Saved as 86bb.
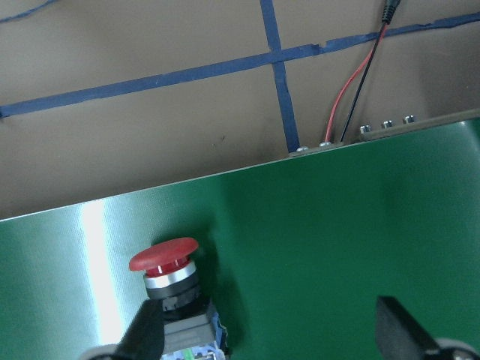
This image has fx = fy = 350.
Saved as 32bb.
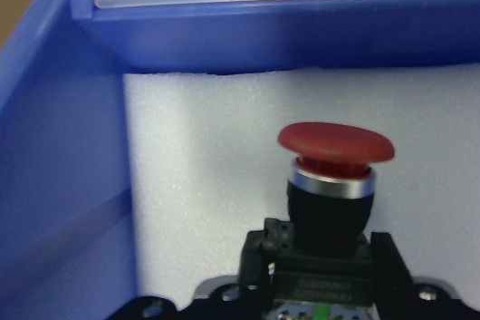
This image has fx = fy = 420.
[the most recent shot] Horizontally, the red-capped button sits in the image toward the right.
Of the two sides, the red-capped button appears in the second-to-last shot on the left.
